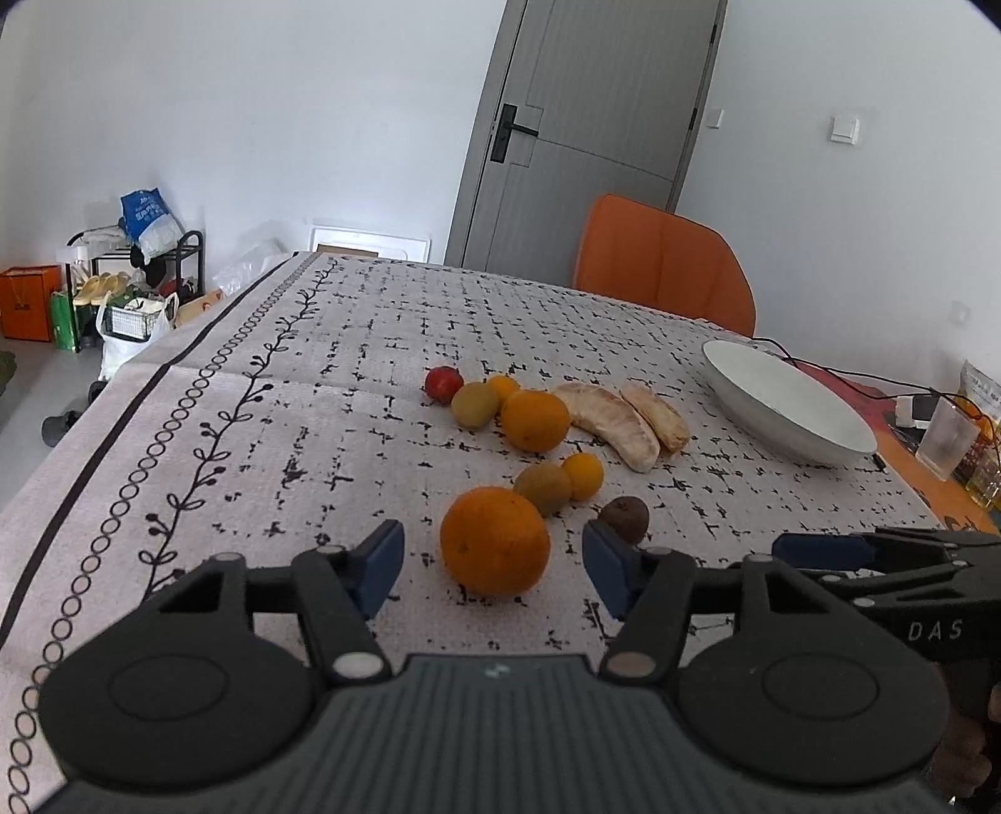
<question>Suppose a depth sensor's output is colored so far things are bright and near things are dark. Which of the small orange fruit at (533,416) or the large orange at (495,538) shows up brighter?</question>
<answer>The small orange fruit</answer>
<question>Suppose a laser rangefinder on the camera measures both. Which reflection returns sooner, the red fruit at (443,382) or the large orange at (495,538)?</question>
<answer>The large orange</answer>
